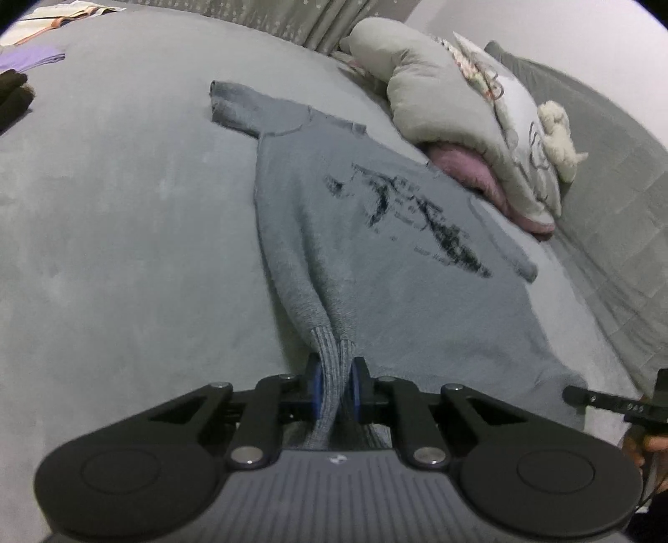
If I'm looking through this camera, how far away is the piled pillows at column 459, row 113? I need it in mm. 605 millimeters.
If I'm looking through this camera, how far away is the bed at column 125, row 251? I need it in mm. 162 millimeters.
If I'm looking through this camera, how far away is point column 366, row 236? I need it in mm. 294 millimeters.
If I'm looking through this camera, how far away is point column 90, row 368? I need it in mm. 115 millimeters.
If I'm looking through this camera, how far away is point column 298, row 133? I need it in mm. 376 millimeters.
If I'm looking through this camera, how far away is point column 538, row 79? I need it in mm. 962 millimeters.
